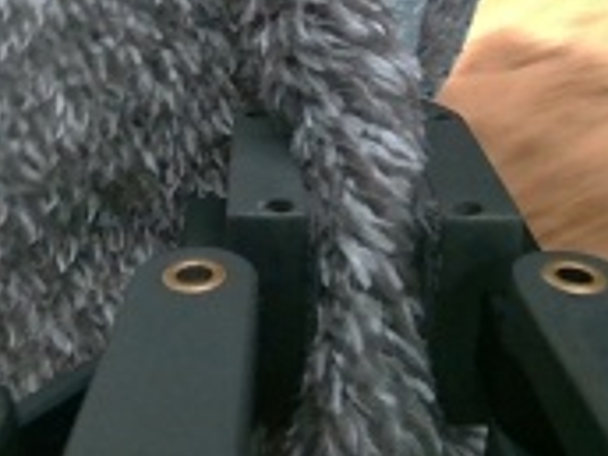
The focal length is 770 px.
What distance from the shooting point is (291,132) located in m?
0.099

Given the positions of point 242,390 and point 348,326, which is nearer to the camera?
point 242,390

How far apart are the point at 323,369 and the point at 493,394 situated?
0.060 ft

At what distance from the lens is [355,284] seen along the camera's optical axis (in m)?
0.087

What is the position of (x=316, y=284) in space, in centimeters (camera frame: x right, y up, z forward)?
(0.1, -0.6, 8.9)

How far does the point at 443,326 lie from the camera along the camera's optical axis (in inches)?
3.41

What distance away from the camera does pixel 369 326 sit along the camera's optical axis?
86 mm

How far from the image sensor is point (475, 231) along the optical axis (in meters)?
0.084

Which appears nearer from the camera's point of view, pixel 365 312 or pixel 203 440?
pixel 203 440

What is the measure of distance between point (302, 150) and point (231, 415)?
4.3 cm

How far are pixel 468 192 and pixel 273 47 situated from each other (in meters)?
0.033

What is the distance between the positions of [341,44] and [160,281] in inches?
1.57

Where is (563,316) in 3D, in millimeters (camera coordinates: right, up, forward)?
(24, -8, 72)

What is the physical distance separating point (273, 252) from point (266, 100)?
0.028 metres

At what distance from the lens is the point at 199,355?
0.067 metres

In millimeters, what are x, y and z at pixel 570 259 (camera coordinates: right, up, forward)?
(28, -3, 81)

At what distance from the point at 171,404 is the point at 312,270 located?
31 mm

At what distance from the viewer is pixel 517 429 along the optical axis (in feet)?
0.257

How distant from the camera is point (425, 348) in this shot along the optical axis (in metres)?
0.087

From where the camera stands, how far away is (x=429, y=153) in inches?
3.80

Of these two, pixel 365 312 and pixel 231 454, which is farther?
pixel 365 312
